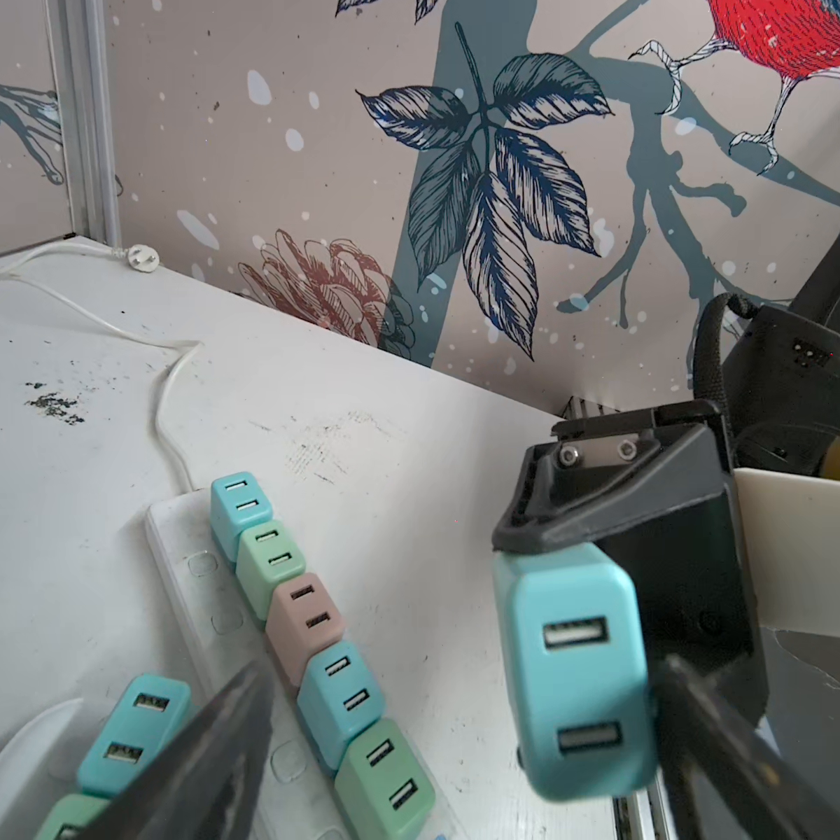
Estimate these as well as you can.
To center on the plug seen at 386,792, the arm must translate left.
Distance from the fingertips to the light blue socket cube seen at 339,712: 15.6 cm.
From the fingertips, the distance to the teal charger seen at 152,707 comes to 18.1 cm.
Aligning the TCP with the white power strip seen at 297,806 requires a shift to the left.
Viewed through the wrist-mounted camera, the white power strip seen at 297,806 is displaced vertically from the gripper's boresight by 16.9 cm down.
In the tool frame, the up-or-down offset from the tool line to the plug seen at 386,792 is 13.6 cm down.
